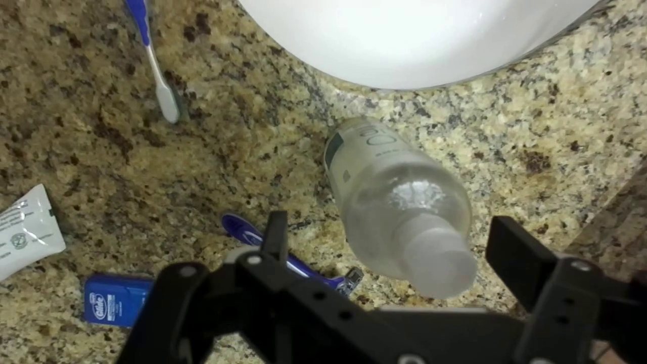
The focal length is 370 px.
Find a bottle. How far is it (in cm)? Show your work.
Location: (401, 197)
Endpoints: (364, 263), (436, 161)
Apparent size = √((436 - 364)² + (263 - 161)²) = 125 px
Real size ≈ 5.6 cm
Distance from the camera = focal length · real size / apparent size = 370 · 5.6 / 125 = 16.6 cm
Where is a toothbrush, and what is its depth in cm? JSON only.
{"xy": [169, 106], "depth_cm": 24.4}
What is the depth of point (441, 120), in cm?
27.8
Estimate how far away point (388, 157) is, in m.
0.171
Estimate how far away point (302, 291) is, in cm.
9.2
